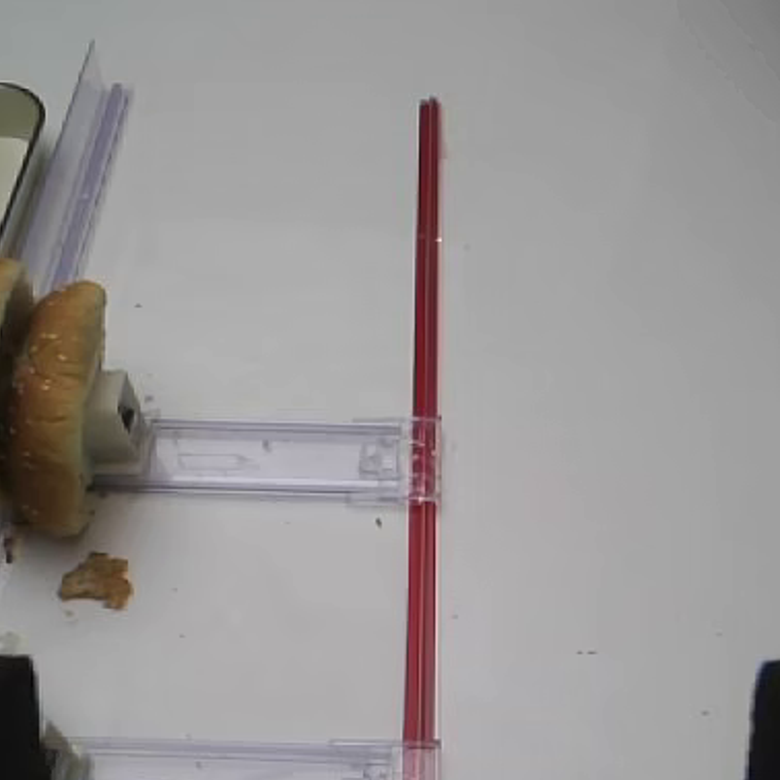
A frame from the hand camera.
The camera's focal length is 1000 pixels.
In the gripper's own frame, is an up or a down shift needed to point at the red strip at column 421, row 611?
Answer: Down.
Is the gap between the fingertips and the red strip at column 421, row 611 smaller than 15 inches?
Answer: Yes.
